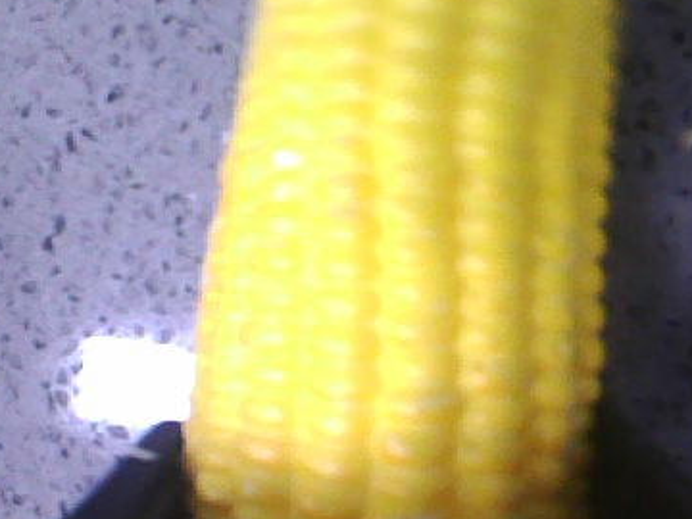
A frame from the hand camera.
is the surface at (483, 337) further away than 60 mm from cam

yes

Looking at this photo, what's the depth of the surface at (123, 364) in mm? Digits only.

151

Tell me whether the surface at (418, 273) is closer to the camera than the surface at (681, 148).

yes

How much distance separates the camera from the surface at (112, 295) in mm? Digits only.

152

Distance of the surface at (656, 179) from the lens in mm? Digits only.

132

Give me the range from the camera to the surface at (637, 377). Use mm. Digits only.

132

